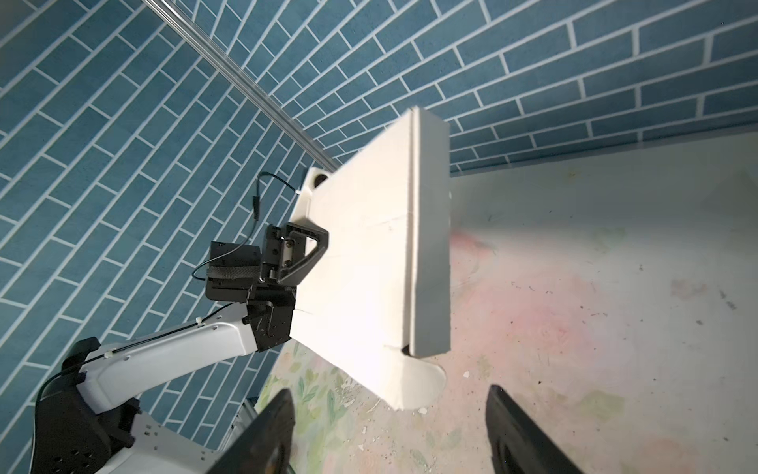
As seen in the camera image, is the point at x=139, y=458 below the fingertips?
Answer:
Yes.
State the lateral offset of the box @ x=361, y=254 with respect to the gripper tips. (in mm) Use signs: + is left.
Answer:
+16
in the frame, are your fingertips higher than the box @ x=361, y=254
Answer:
No.
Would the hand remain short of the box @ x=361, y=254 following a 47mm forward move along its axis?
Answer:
Yes.
